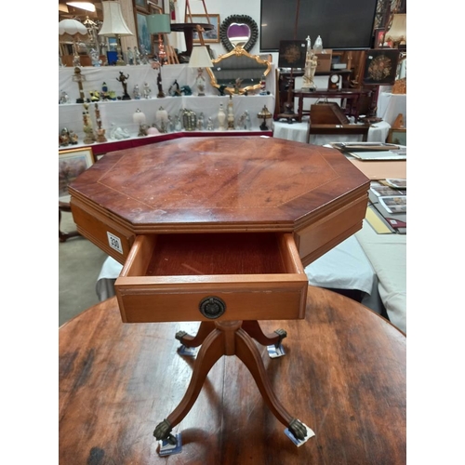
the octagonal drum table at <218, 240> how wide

52.5 cm

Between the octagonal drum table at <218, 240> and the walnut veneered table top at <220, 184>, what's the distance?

9.7 cm

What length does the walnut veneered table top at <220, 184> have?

51.1 cm

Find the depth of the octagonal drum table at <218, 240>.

85.3 cm

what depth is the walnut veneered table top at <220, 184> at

84.5 cm

